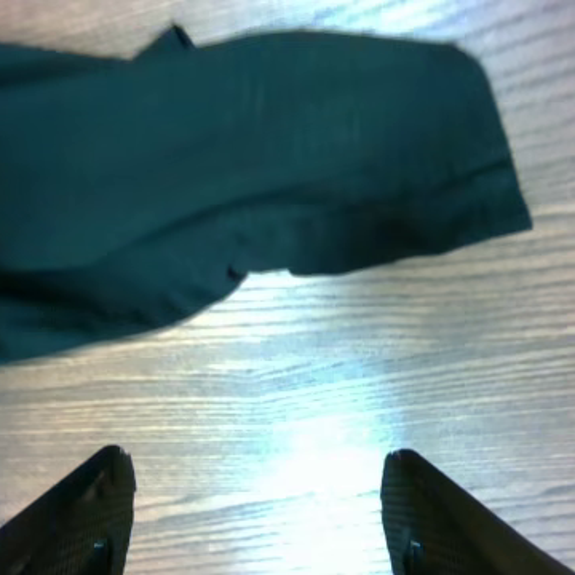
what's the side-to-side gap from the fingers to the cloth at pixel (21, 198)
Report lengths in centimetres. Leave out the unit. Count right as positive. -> -14.5
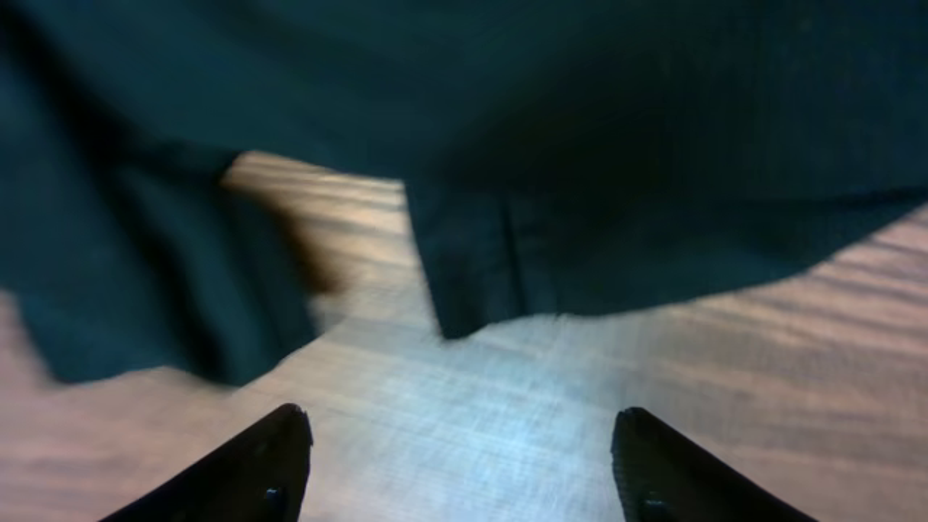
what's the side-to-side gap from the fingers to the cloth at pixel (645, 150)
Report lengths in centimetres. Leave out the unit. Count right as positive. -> 5.1
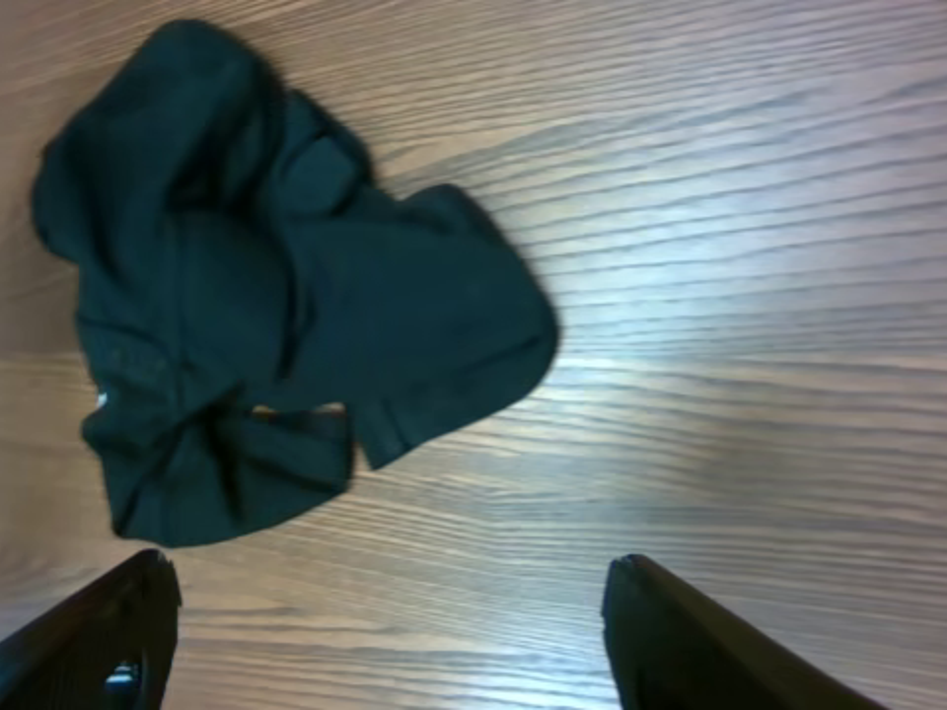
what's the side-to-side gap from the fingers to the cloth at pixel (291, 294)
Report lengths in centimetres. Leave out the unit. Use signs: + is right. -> -5.9
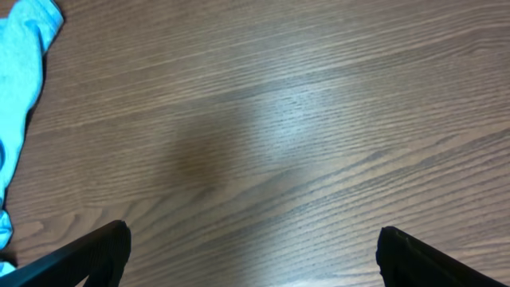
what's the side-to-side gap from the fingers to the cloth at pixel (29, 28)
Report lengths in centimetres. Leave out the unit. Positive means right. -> -21.8
